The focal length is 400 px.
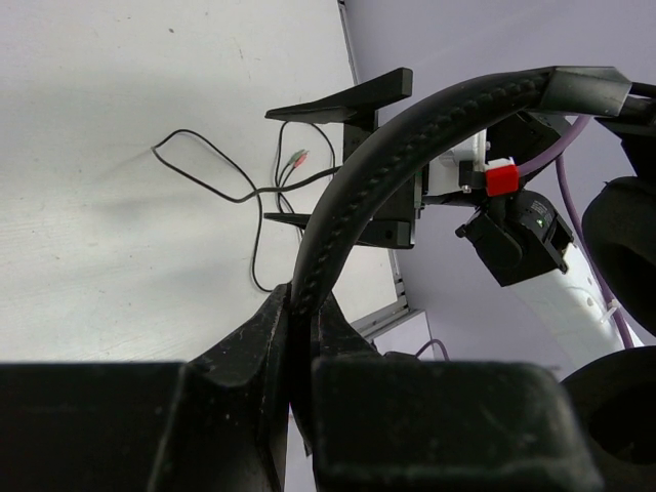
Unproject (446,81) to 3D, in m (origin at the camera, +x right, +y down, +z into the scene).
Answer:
(0.240, -0.321, 0.763)

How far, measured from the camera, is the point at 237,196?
1.930 ft

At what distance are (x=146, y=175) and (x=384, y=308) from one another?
51.8 centimetres

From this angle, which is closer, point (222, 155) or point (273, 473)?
point (273, 473)

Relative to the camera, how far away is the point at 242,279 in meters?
0.579

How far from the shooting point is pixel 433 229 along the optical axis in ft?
2.755

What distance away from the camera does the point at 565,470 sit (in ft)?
0.090

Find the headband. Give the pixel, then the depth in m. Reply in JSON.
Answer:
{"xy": [410, 128], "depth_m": 0.104}

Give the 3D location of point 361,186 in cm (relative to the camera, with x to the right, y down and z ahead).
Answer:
(1.1, -1.7, 10.6)

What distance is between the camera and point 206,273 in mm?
540

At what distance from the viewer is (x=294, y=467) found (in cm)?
60.6

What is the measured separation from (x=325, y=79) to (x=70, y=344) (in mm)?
605

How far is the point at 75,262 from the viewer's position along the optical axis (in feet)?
1.415

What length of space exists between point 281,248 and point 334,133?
26.3 cm

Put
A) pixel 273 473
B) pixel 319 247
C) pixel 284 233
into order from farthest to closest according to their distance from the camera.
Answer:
pixel 284 233 > pixel 319 247 > pixel 273 473

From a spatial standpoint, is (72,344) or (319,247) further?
(72,344)

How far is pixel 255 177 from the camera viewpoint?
2.018 feet

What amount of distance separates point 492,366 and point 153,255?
0.509 metres
